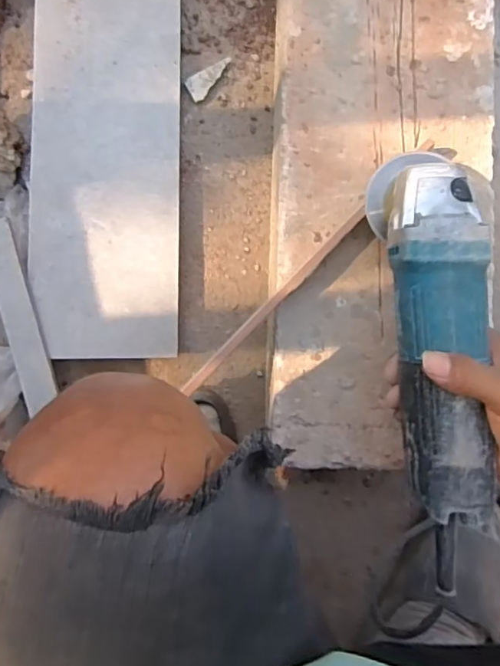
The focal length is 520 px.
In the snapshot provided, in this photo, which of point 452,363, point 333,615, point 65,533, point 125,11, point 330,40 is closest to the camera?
point 65,533

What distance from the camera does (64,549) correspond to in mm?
193

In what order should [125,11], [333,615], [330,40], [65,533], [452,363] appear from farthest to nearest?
[333,615] > [125,11] > [330,40] > [452,363] > [65,533]

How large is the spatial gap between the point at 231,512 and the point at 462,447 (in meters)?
0.212

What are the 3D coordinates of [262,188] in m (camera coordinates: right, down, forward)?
(0.014, -0.165, 0.554)

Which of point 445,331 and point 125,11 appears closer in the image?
point 445,331

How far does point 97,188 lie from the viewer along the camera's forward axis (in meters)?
0.523

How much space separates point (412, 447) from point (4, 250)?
411 millimetres

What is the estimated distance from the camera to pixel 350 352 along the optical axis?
48.1 cm

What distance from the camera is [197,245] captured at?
0.563 m

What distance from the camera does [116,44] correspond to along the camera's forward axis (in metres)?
0.500

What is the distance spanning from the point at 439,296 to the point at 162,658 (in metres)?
0.261

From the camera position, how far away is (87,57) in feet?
1.644

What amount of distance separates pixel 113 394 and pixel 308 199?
0.957 ft

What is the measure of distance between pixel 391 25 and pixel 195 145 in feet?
0.768

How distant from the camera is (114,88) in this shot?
50.5cm

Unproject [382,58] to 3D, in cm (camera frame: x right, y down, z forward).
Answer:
(12.4, -25.8, 44.2)

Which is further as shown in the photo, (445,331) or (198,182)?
(198,182)

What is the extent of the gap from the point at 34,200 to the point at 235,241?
0.715 ft

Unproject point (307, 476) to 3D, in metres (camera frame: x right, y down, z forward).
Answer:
(0.061, 0.143, 0.603)

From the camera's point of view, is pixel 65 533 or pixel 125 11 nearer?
pixel 65 533

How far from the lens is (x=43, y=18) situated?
0.489 m

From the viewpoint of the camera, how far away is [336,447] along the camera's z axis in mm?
494
